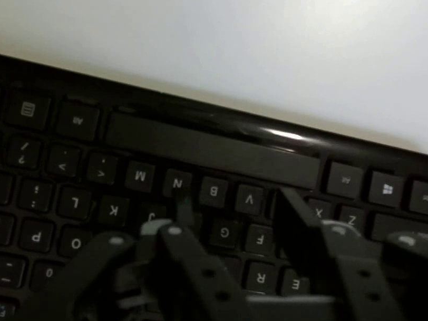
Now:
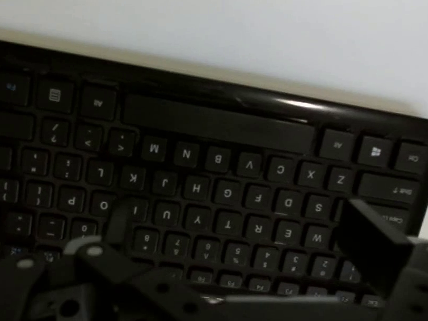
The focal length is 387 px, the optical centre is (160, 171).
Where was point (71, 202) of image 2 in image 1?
[35, 238]
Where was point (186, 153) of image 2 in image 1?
[177, 183]
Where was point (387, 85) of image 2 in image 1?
[389, 121]
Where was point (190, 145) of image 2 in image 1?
[182, 173]
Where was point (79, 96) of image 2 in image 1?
[56, 113]
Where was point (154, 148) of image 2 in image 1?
[140, 176]
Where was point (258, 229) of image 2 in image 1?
[260, 278]
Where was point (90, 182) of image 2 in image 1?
[62, 214]
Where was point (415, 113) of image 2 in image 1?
[420, 152]
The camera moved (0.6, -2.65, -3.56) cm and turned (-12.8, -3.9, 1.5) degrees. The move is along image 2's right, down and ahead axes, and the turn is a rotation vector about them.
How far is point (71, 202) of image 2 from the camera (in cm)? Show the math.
In image 1: (35, 238)
Lens distortion: small
Without the rotation = (35, 238) rotated by (12.8, 3.9, -1.5) degrees = (66, 153)
Parallax in y = 153 − 202 = -49 px
Pixels from centre = 153 − 171 = -18 px
Depth = (focal length × move down − pixels from centre × move ahead) ÷ parallax = (387 × (-2.65) − (-18) × (-3.56)) ÷ (-49) = (-1025.55 − 64.08) ÷ (-49) = -1089.63 ÷ (-49) = 22.2 cm
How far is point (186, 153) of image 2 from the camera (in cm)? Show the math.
In image 1: (177, 183)
Lens distortion: small
Without the rotation = (177, 183) rotated by (12.8, 3.9, -1.5) degrees = (203, 95)
Parallax in y = 95 − 153 = -58 px
Pixels from centre = 95 − 171 = -76 px
Depth = (focal length × move down − pixels from centre × move ahead) ÷ parallax = (387 × (-2.65) − (-76) × (-3.56)) ÷ (-58) = (-1025.55 − 270.56) ÷ (-58) = -1296.11 ÷ (-58) = 22.3 cm
